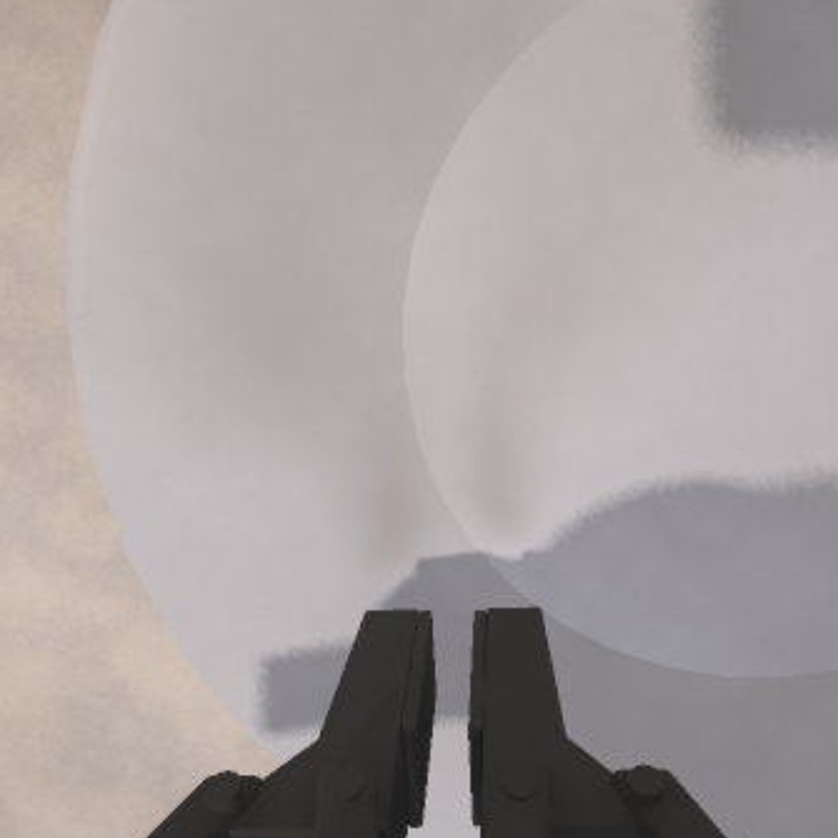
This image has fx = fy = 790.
Q1. Quick one: depth of the plate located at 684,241? In inches, please.
A1. 5.4 inches.

Q2. Is the gripper pointing at the plate tightly enough, meaning within 2 inches?
A2. Nope.

Q3. Point 684,96, left or right of the fingertips, and how much? In inches, please.
A3. Right 1.5 inches.

Q4. How far forward along the tool axis does point 684,96 sit relative to the gripper's fingertips? In inches, please.
A4. 1.0 inches.

Q5. Per the end effector's camera, does it need to go up or down to point at point 684,96?
A5. Up.

